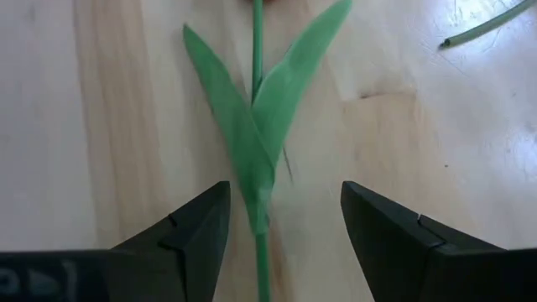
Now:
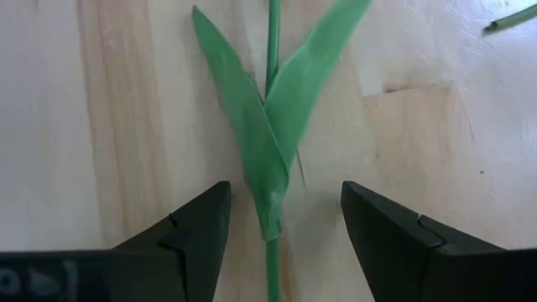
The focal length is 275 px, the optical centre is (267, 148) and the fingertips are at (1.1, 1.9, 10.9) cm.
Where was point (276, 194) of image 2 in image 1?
[264, 190]
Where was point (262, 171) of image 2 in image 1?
[250, 170]
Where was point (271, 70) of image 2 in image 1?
[257, 79]
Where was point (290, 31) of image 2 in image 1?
[273, 46]
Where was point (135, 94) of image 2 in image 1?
[130, 100]
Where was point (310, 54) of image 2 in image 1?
[290, 66]
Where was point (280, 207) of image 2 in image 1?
[268, 203]
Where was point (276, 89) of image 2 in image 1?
[263, 95]
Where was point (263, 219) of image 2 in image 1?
[251, 214]
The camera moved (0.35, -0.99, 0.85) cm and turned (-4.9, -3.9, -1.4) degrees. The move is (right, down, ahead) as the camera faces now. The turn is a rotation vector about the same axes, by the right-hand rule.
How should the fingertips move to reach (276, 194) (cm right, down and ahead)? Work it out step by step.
Same point in image 1: (264, 190)
Lens distortion: small
With the camera's turn undone = (264, 190) rotated by (4.9, 3.9, 1.4) degrees = (282, 166)
Shift in y = 166 − 194 = -28 px
Pixels from centre = 166 − 148 = 18 px
Depth = (focal length × move down − pixels from centre × move ahead) / shift = (275 × (-0.99) − 18 × 0.85) / (-28) = (-272.25 − 15.3) / (-28) = -287.55 / (-28) = 10.3 cm
Right of the camera = (x − centre x) × depth / focal length = (276 − 267) × 10.3 / 275 = 0.3 cm
Down from the camera = (y − centre y) × depth / focal length = (194 − 148) × 10.3 / 275 = 1.7 cm
From the fingertips = (right, down, depth) − fingertips = (0.3, 1.7, 10.3) − (1.1, 1.9, 10.9) = (-0.8, -0.2, -0.6) cm
Would closing now pinch that exact spot? yes
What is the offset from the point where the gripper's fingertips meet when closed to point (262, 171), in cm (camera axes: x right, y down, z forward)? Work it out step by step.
Same point in image 1: (250, 170)
Lens distortion: small
With the camera's turn undone = (250, 170) rotated by (4.9, 3.9, 1.4) degrees = (269, 146)
Shift in y = 146 − 171 = -25 px
Pixels from centre = 146 − 148 = -2 px
Depth = (focal length × move down − pixels from centre × move ahead) / shift = (275 × (-0.99) − (-2) × 0.85) / (-25) = (-272.25 − (-1.7)) / (-25) = -270.55 / (-25) = 10.8 cm
Right of the camera = (x − centre x) × depth / focal length = (262 − 267) × 10.8 / 275 = -0.2 cm
Down from the camera = (y − centre y) × depth / focal length = (171 − 148) × 10.8 / 275 = 0.9 cm
From the fingertips = (right, down, depth) − fingertips = (-0.2, 0.9, 10.8) − (1.1, 1.9, 10.9) = (-1.3, -1.0, -0.1) cm
Would closing now pinch that exact spot? yes
